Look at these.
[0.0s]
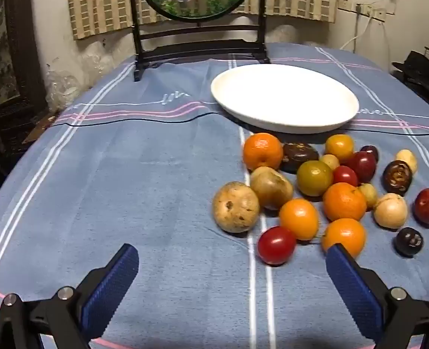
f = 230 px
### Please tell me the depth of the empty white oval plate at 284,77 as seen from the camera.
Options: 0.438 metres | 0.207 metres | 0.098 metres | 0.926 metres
0.438 metres

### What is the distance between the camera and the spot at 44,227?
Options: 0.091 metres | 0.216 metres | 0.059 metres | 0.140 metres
0.216 metres

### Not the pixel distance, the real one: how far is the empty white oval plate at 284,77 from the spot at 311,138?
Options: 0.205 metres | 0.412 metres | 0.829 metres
0.205 metres

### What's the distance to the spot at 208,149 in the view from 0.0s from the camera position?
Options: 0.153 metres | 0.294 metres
0.294 metres

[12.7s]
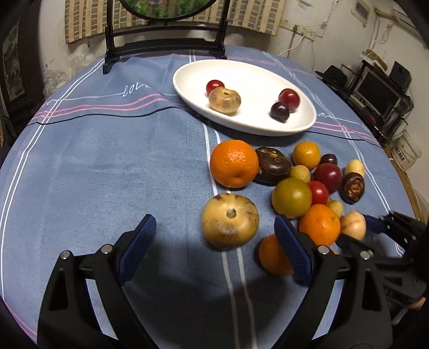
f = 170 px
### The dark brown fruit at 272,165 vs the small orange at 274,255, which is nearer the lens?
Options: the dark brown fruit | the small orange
the small orange

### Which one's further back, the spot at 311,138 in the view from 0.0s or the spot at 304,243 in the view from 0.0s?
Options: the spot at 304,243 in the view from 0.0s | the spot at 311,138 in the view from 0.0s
the spot at 311,138 in the view from 0.0s

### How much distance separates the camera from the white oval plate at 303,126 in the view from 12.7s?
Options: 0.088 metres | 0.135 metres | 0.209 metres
0.209 metres

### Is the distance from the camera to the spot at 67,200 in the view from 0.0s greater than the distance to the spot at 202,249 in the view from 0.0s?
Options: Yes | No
Yes

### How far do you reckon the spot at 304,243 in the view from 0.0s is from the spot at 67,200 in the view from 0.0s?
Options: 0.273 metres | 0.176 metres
0.273 metres

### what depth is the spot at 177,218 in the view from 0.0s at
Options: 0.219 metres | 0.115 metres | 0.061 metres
0.219 metres

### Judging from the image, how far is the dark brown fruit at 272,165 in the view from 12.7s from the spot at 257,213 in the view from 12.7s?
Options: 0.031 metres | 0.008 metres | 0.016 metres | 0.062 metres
0.062 metres

